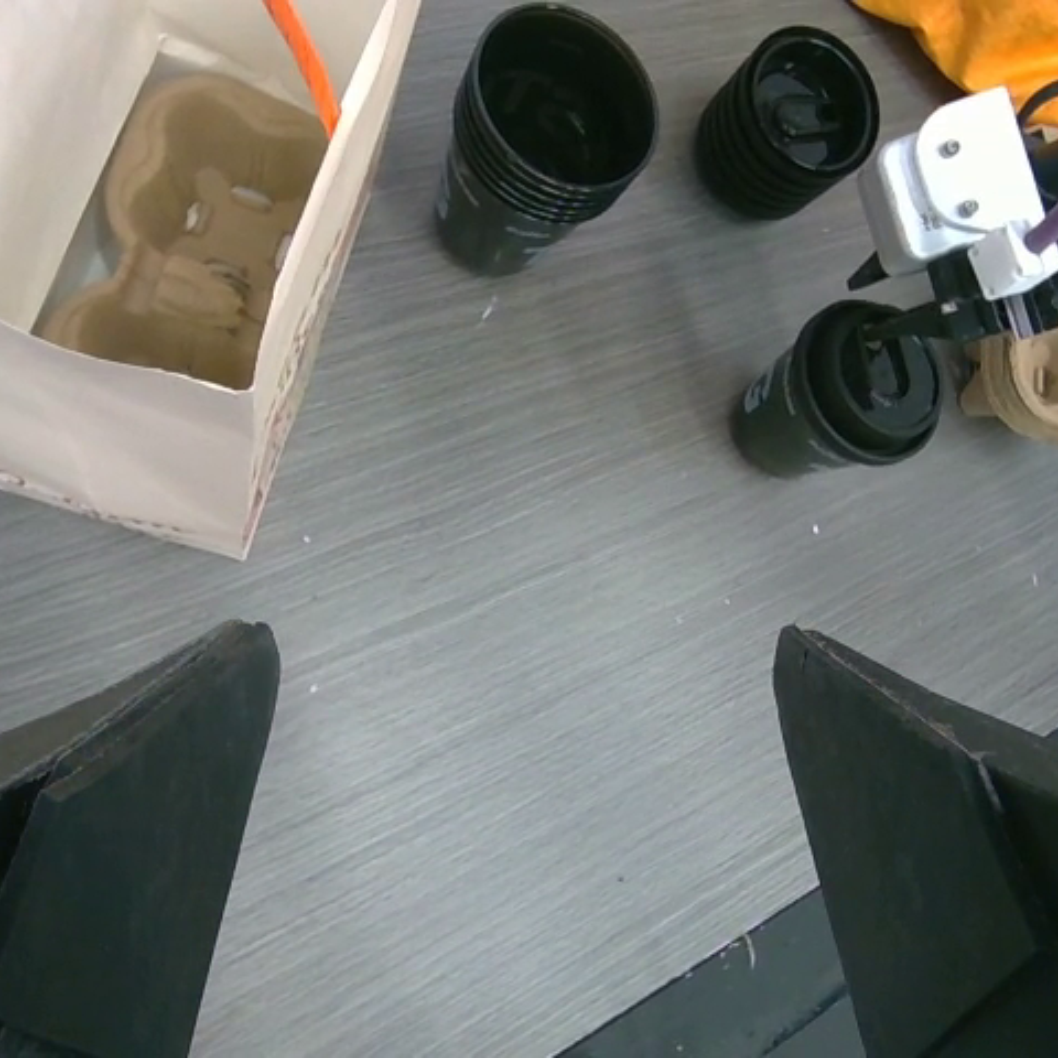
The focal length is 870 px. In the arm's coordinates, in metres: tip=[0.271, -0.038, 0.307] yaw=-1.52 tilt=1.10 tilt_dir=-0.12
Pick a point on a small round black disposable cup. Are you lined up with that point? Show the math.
Small round black disposable cup: at (556, 100)
Spot straight below the gripper: (328, 683)
Error right in the image ≈ 0.086 m
Error up in the image ≈ 0.283 m
Image right, in the arm's axes = (cos(yaw), sin(yaw)) = (cos(-1.52), sin(-1.52)) = (0.051, -0.999)
Image up, in the arm's axes = (-sin(yaw), cos(yaw)) = (0.999, 0.051)
Move = error right × image right + error up × image up = 0.086 × (0.051, -0.999) + 0.283 × (0.999, 0.051) = (0.287, -0.071) m
Goal = tip + move = (0.271, -0.038) + (0.287, -0.071) = (0.558, -0.109) m
Length of the move = √(0.287² + (-0.071)²) = 0.296 m
Lined up (within 0.02 m)? 0.296 ≥ 0.02, so no
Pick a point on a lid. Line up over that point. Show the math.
Lid: at (876, 391)
Spot straight below the gripper: (328, 683)
Error right in the image ≈ 0.255 m
Error up in the image ≈ 0.146 m
Image right, in the arm's axes = (cos(yaw), sin(yaw)) = (cos(-1.52), sin(-1.52)) = (0.051, -0.999)
Image up, in the arm's axes = (-sin(yaw), cos(yaw)) = (0.999, 0.051)
Move = error right × image right + error up × image up = 0.255 × (0.051, -0.999) + 0.146 × (0.999, 0.051) = (0.159, -0.247) m
Goal = tip + move = (0.271, -0.038) + (0.159, -0.247) = (0.430, -0.285) m
Length of the move = √(0.159² + (-0.247)²) = 0.294 m
Lined up before the move (within 0.02 m)? 0.294 ≥ 0.02, so no
